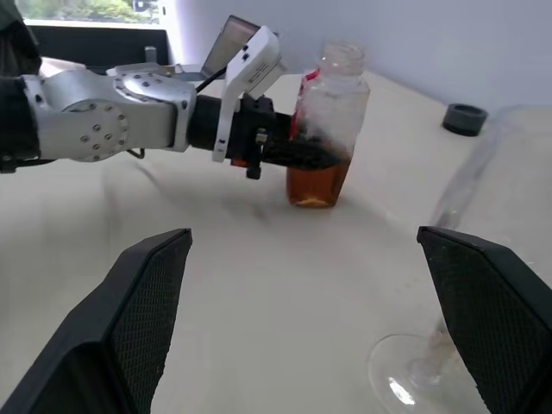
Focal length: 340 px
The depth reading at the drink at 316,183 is 35.7 centimetres.
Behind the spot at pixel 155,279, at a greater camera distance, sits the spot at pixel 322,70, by 22.7 centimetres.
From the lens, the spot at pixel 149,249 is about 7.9 centimetres away.
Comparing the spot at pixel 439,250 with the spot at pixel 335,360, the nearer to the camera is the spot at pixel 439,250.
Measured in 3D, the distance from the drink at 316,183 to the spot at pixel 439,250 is 26.5 centimetres.
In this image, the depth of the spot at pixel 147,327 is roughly 6.9 centimetres.
